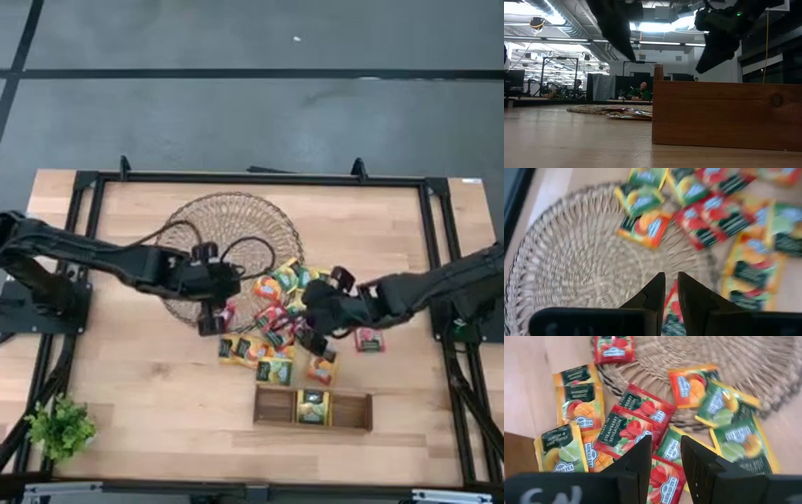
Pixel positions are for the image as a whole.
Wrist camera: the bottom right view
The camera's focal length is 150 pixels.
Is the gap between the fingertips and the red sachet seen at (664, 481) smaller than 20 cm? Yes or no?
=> Yes.
